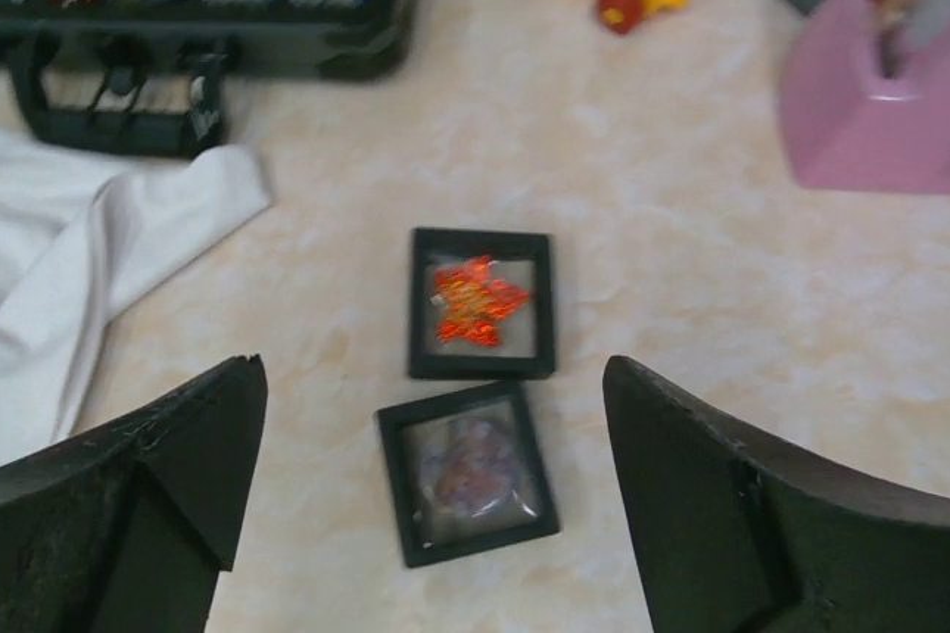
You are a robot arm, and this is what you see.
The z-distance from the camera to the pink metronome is 0.255m.
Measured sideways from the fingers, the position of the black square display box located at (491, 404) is 0.025m to the right.
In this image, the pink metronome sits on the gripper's right.
